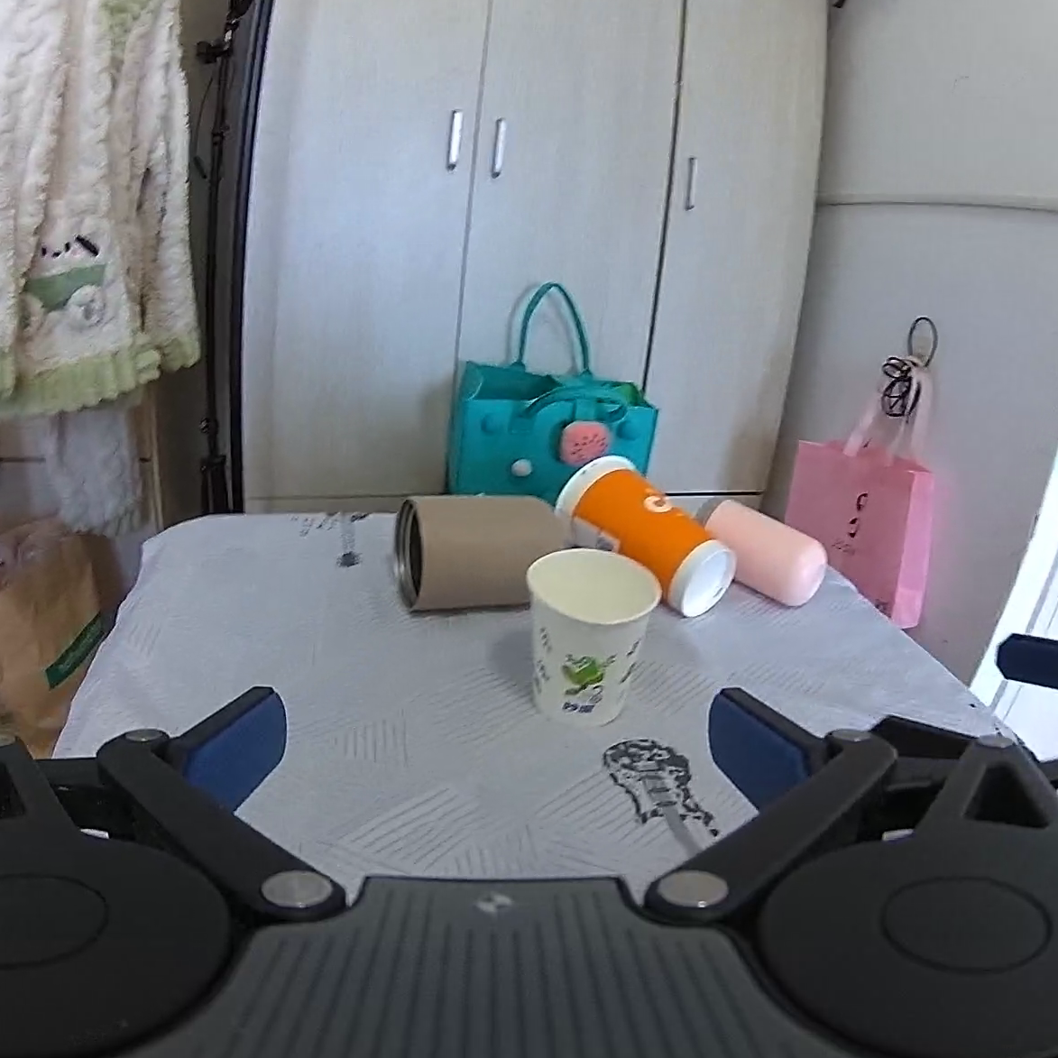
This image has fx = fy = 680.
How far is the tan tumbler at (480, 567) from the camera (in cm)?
45.1
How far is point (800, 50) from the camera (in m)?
0.969
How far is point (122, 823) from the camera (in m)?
0.079
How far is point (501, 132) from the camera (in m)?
0.929
